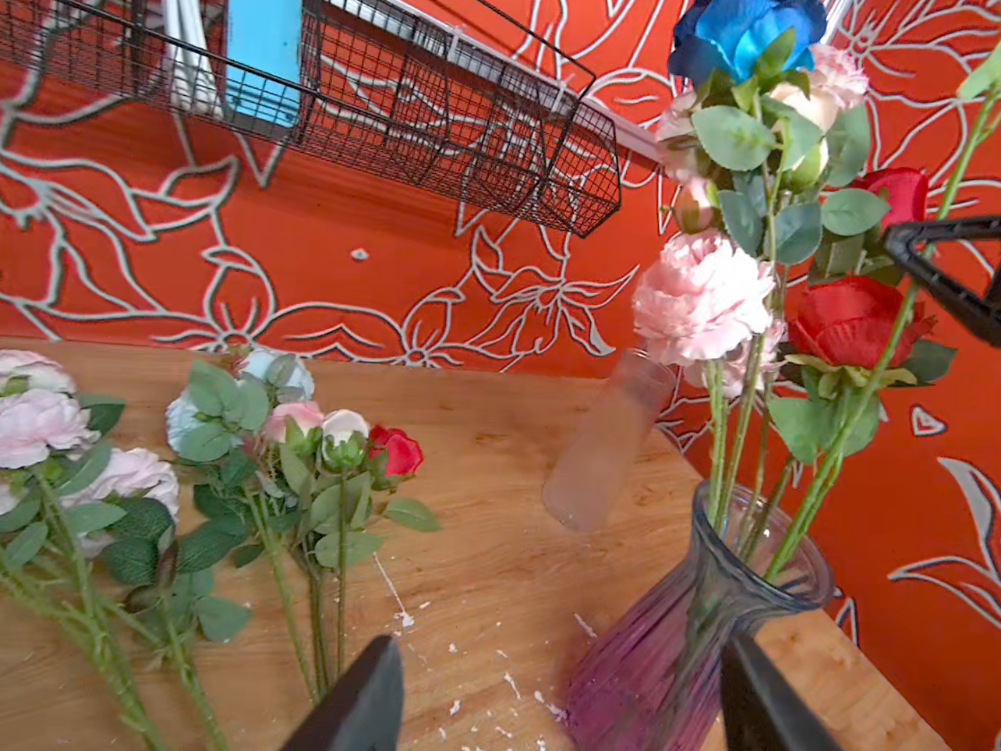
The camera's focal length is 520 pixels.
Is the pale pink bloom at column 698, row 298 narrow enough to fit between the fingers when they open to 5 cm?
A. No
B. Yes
A.
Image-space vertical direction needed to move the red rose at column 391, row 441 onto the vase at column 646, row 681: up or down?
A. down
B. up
A.
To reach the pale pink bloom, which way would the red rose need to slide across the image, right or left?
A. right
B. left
A.
